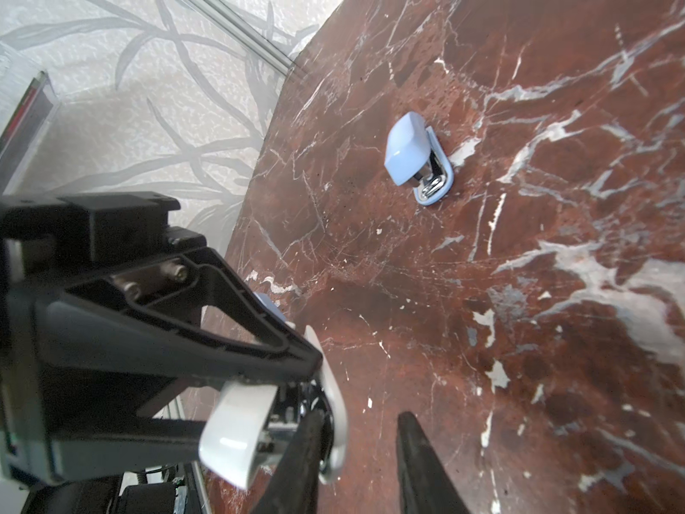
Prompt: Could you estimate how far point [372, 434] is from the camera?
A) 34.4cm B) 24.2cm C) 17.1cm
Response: C)

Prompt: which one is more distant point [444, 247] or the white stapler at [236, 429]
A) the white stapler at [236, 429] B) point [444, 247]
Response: B)

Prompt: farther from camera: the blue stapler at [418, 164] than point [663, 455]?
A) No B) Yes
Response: B)

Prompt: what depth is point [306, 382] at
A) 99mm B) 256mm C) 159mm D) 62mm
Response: A)

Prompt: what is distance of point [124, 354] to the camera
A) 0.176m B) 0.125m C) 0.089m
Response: C)

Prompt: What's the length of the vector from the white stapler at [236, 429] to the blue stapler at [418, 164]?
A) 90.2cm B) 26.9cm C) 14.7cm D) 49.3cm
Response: C)

